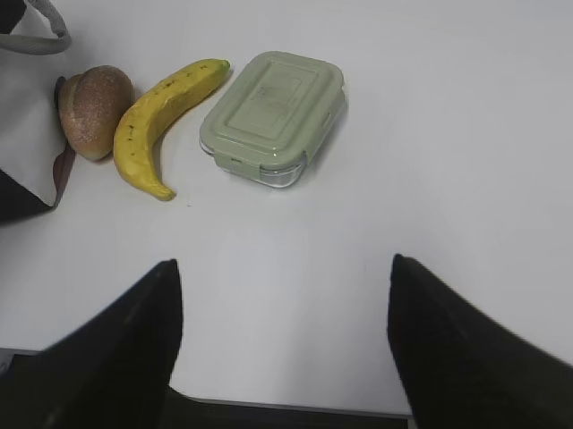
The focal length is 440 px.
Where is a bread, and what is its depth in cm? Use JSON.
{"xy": [96, 97], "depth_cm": 43.6}
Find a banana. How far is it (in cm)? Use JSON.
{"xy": [188, 87], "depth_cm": 47.5}
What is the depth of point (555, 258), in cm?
35.8
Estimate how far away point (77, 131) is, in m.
0.431
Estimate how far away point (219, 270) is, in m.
0.380
